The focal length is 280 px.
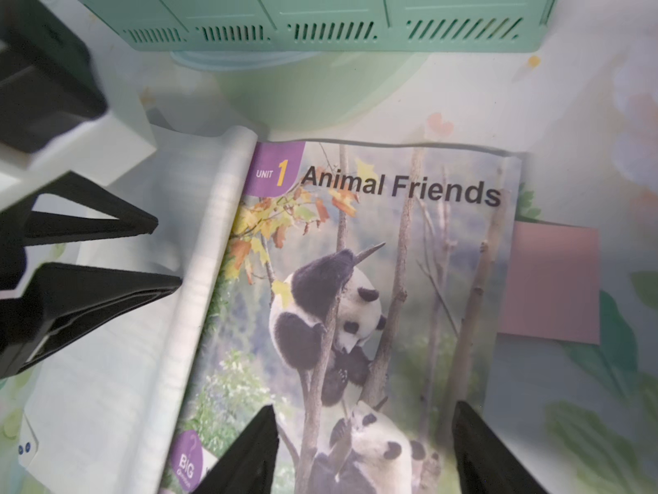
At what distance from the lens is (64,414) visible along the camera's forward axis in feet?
0.726

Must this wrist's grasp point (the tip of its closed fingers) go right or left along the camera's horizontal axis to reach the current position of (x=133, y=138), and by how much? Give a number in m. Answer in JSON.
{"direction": "left", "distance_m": 0.079}

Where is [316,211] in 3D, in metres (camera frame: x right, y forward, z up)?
(-0.007, 0.169, 0.019)

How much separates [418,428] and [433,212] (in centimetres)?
10.3

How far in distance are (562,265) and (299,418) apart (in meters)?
0.153

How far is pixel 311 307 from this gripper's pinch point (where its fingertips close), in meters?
0.070

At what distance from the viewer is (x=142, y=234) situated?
8.04 inches

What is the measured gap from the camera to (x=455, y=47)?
0.161 meters

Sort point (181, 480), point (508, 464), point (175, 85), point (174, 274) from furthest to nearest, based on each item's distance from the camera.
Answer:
point (175, 85)
point (174, 274)
point (181, 480)
point (508, 464)

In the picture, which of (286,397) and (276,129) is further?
(276,129)

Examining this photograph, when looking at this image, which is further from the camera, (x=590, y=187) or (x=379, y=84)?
(x=379, y=84)

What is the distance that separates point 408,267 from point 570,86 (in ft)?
0.411

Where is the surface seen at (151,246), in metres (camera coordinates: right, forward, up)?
(-0.129, 0.217, 0.000)

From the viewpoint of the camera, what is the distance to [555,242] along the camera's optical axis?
0.420 ft

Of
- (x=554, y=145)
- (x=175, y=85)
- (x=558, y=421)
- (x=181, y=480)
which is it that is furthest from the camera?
(x=175, y=85)

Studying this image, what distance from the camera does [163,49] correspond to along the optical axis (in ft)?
0.826

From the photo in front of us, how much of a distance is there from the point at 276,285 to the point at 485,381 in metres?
0.120

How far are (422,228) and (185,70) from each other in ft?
0.760

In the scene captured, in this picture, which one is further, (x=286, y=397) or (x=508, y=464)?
(x=286, y=397)

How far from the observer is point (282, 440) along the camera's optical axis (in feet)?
0.491

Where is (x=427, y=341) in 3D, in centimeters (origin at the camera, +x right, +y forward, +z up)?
(5.1, 13.7, -4.5)

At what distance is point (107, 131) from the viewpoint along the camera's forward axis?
0.101m

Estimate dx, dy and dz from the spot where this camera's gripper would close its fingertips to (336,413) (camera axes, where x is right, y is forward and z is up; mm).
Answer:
(-5, 50, -29)

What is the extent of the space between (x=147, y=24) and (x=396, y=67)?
0.197 metres

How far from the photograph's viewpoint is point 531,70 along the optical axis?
0.481ft

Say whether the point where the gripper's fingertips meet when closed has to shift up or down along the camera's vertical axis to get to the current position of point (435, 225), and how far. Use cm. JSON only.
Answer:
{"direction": "up", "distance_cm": 6.3}

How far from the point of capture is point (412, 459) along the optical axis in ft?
0.419
